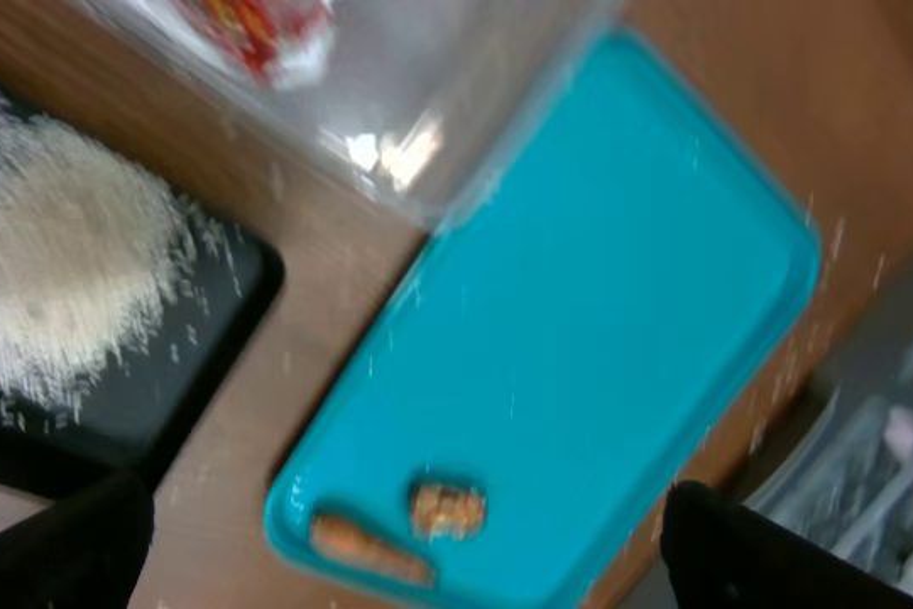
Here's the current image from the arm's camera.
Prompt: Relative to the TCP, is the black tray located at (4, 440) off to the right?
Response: No

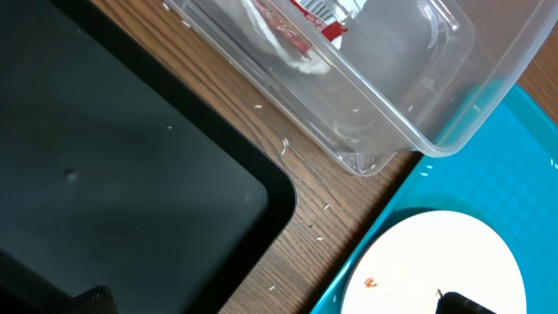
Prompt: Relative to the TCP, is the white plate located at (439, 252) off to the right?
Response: Yes

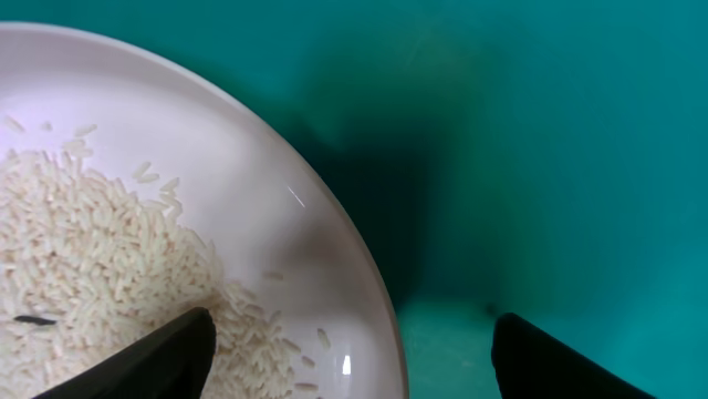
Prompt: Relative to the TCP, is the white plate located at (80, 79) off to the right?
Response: No

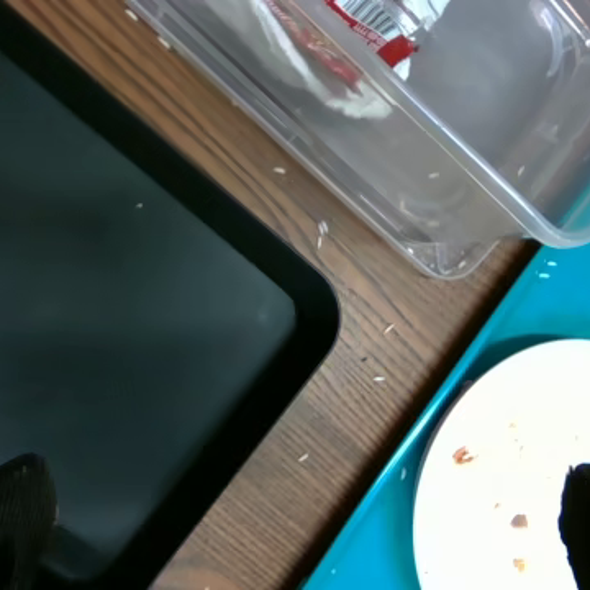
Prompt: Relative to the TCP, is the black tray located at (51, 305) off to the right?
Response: No

